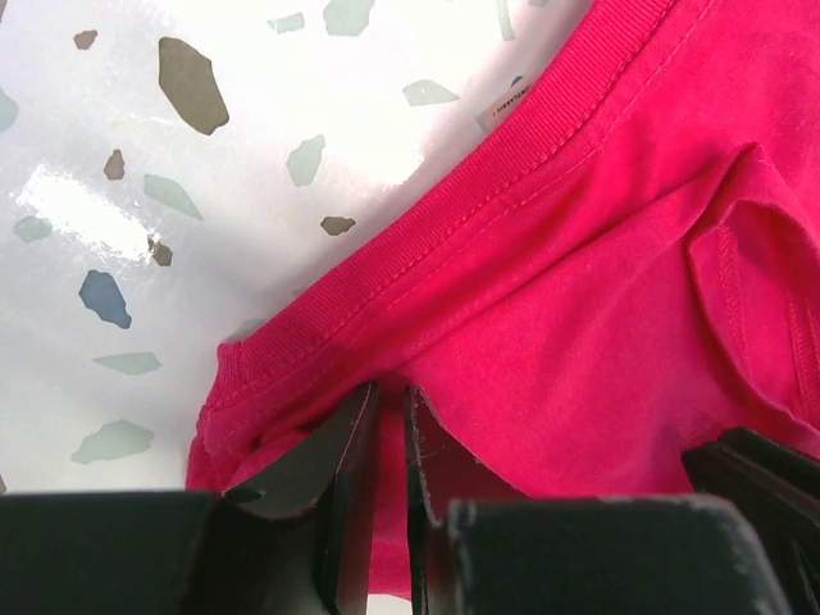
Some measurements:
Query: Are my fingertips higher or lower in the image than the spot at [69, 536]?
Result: In the image, the fingertips appear higher than the spot at [69, 536].
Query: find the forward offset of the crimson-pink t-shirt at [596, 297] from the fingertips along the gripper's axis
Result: 23 mm more.
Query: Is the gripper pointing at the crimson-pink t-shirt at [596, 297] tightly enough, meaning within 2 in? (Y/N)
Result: N.
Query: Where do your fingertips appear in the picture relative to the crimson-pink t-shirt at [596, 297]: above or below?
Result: In the picture, the fingertips are below the crimson-pink t-shirt at [596, 297].
